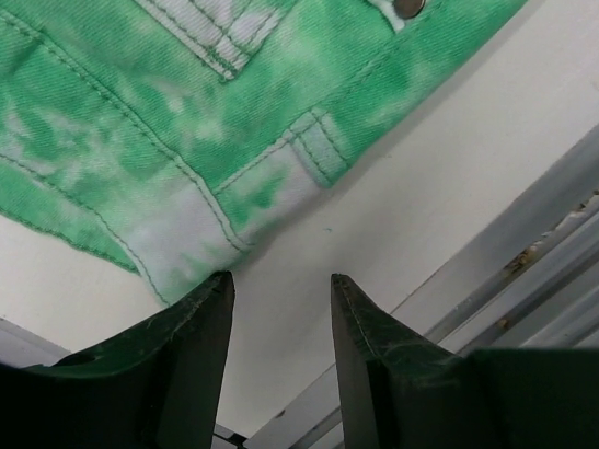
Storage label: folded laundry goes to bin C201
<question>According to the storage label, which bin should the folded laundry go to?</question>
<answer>Bin C201</answer>
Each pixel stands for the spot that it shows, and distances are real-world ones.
<question>Any idea how far the spot at pixel <356, 188> is from the spot at pixel <569, 29>? Roughly is fine.</question>
<answer>I get 7 cm.</answer>
<question>how far is the point near <174, 113> from the spot at pixel <77, 206> in real life
Roughly is fine.</question>
<answer>Close to 5 cm.</answer>
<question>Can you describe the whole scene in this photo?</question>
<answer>A mottled green and white piece of clothing with stitched seams and a dark button lies on a pale, flat surface. Grey metal-looking rails run along the lower right, and two black gripper fingers reach in from the bottom of the view.</answer>
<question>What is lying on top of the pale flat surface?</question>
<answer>A mottled green and white garment is lying on the pale surface.</answer>
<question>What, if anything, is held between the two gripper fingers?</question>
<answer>Nothing is held between them</answer>
